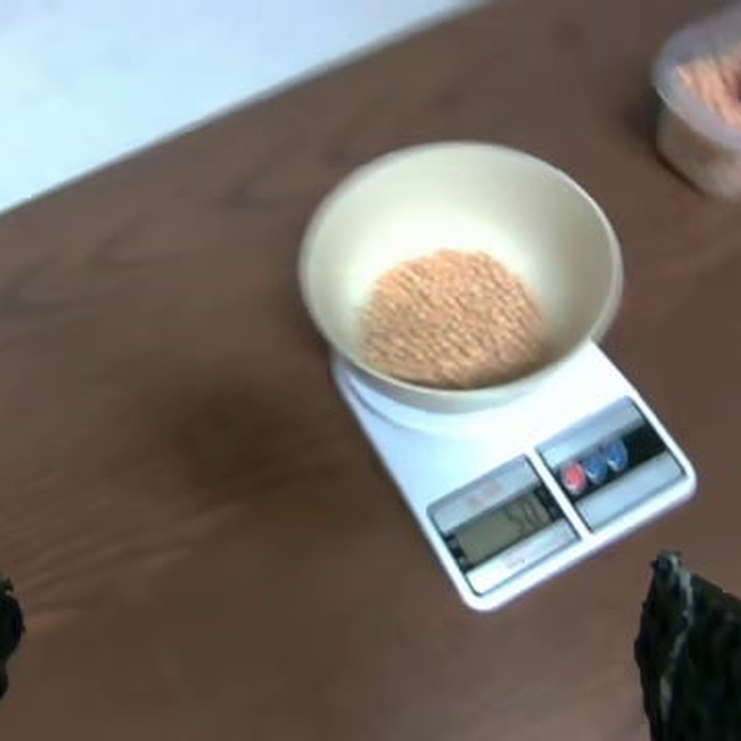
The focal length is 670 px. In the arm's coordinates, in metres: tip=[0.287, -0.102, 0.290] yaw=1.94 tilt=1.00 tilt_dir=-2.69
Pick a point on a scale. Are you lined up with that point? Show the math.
Scale: pixel (544, 495)
Spot straight below the gripper: (396, 725)
Error right in the image: about 0.089 m
Error up in the image: about 0.118 m
Image right, in the arm's axes = (cos(yaw), sin(yaw)) = (cos(1.94), sin(1.94)) = (-0.361, 0.933)
Image up, in the arm's axes = (-sin(yaw), cos(yaw)) = (-0.933, -0.361)
Move = error right * image right + error up * image up = 0.089 * (-0.361, 0.933) + 0.118 * (-0.933, -0.361) = (-0.142, 0.040) m
Goal = tip + move = (0.287, -0.102) + (-0.142, 0.040) = (0.145, -0.062) m
Distance to move = sqrt((-0.142)^2 + 0.040^2) = 0.148 m
Lined up (within 0.02 m)? 0.148 >= 0.02, so no
